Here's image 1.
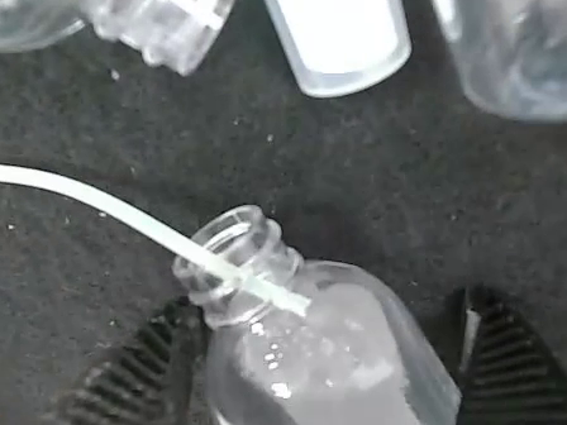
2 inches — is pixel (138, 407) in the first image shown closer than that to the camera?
no
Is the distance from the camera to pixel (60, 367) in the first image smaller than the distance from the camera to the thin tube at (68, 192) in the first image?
no
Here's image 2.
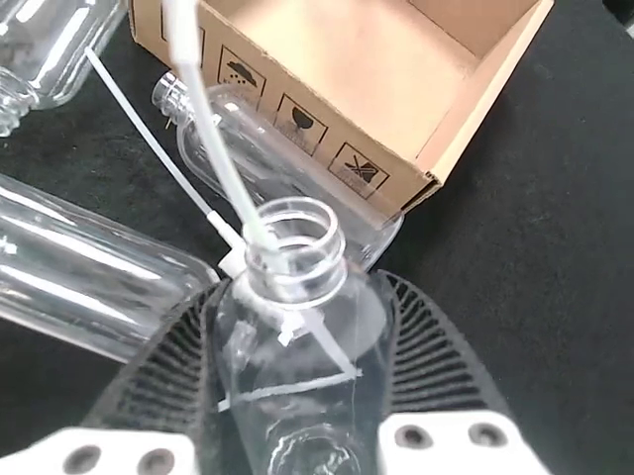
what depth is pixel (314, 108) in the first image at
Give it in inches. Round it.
4
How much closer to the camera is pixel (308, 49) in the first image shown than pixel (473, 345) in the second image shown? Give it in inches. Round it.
5
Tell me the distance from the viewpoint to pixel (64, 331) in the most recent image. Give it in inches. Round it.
6
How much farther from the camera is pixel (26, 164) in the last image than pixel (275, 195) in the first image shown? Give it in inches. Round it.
3
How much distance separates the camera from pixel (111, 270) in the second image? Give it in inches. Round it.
7
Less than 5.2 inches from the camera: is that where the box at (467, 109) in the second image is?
no
